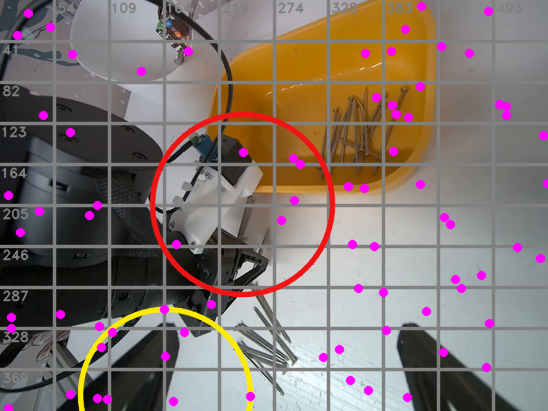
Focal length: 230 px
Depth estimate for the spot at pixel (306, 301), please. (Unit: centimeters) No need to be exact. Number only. 25
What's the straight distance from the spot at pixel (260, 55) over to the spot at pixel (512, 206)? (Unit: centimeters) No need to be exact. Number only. 28
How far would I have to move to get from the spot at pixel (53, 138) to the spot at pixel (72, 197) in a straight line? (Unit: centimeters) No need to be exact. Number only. 2
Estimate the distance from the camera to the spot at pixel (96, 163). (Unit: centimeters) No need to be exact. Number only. 10
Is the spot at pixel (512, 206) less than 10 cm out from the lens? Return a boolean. False
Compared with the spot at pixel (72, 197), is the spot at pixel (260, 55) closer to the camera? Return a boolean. False
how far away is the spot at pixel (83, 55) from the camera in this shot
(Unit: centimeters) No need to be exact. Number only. 28
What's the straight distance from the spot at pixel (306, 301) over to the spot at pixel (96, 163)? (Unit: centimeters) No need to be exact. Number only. 22
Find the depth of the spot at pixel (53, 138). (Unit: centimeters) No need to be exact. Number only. 9
